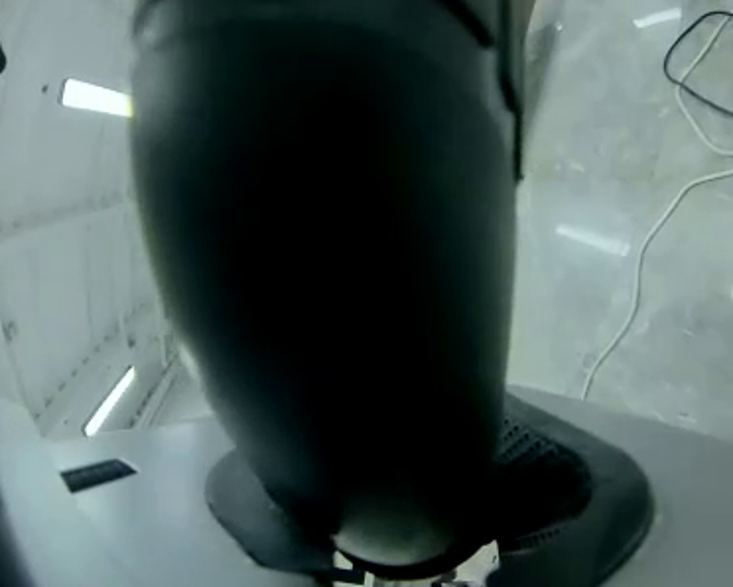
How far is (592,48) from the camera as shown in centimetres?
46.7

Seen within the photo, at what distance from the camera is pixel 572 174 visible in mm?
560

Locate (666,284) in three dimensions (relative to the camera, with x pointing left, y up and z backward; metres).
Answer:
(-0.489, -0.007, -0.346)

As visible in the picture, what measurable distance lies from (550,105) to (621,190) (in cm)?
39.0

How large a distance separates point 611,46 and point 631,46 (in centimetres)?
6.5

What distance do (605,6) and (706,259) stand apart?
0.729 metres

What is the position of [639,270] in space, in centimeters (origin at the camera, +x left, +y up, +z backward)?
(-48.0, 2.2, -39.8)

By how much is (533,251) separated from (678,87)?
19.88 inches

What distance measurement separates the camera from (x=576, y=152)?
547mm

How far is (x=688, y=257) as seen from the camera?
30.6 cm

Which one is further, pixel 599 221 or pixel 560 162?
pixel 560 162

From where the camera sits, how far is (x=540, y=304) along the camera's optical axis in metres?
0.643

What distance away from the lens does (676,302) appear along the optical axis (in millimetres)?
328

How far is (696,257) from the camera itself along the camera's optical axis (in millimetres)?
293

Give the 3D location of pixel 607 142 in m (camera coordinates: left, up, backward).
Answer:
(-0.515, 0.315, -0.458)

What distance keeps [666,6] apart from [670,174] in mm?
415

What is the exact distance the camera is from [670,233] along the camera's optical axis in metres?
0.337

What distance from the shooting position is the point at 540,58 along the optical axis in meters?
0.666

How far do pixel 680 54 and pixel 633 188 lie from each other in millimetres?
305
